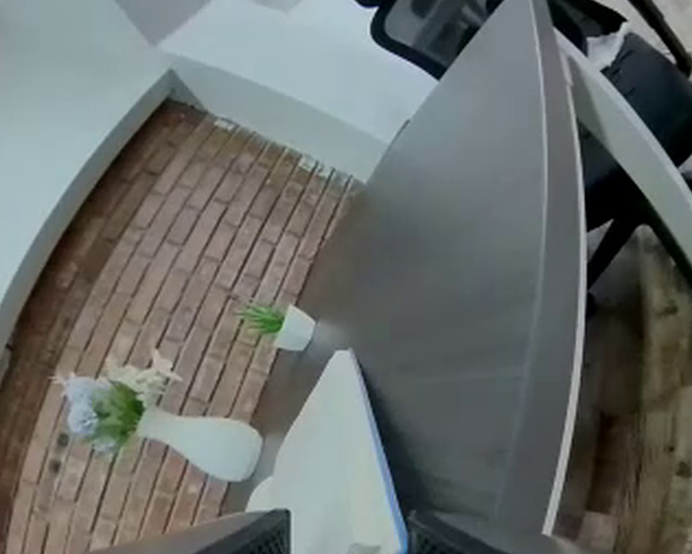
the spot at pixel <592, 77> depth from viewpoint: 12.0 in.
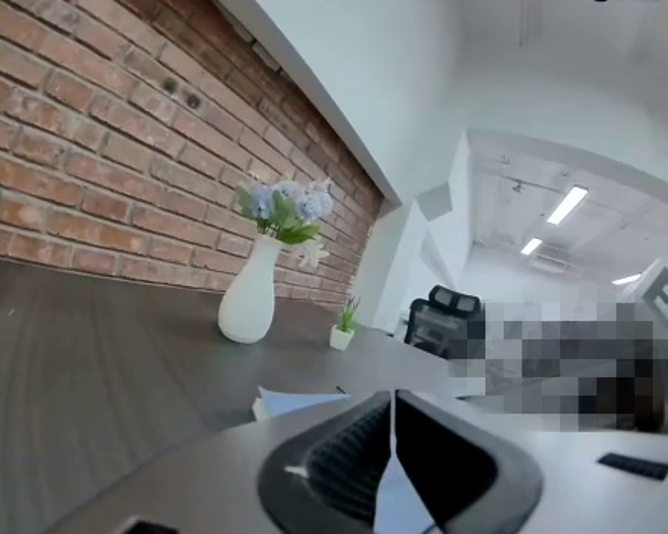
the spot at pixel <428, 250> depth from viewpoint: 86.4 in.
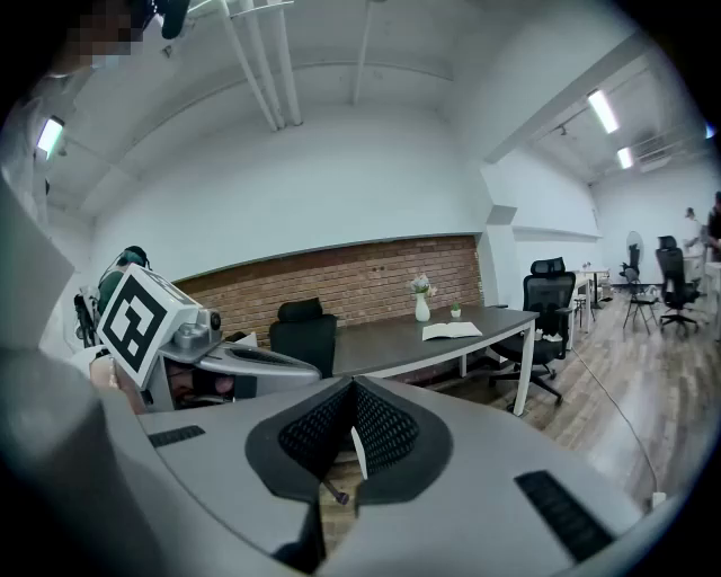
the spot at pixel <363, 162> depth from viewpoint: 49.1 in.
